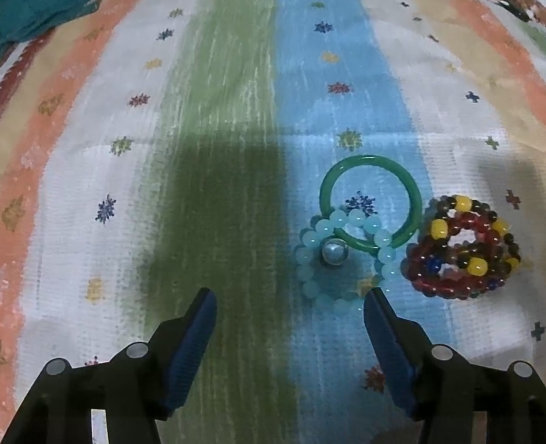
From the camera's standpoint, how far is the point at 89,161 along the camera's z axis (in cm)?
21.8

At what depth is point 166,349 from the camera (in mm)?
76

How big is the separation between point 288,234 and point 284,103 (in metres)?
0.12

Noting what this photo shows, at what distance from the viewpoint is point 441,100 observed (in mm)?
237

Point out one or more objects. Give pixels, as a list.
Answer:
- pale blue bead bracelet (342, 262)
- green bangle (370, 203)

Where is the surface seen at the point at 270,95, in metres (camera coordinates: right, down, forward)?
(-0.003, -0.111, 0.244)

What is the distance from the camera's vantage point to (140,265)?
183 millimetres

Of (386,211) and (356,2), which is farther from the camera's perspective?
(356,2)

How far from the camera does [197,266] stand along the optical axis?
18.4cm

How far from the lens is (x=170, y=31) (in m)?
0.29

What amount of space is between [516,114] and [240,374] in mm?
369

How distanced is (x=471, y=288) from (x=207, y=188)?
19.7 centimetres

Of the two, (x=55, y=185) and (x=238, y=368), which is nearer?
(x=238, y=368)

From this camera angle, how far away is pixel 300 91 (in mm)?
245

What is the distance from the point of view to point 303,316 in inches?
6.83

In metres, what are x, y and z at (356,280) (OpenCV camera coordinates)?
(0.053, 0.037, 0.182)

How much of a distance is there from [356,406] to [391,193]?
5.84 inches

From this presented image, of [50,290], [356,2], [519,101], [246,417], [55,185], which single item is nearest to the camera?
[246,417]
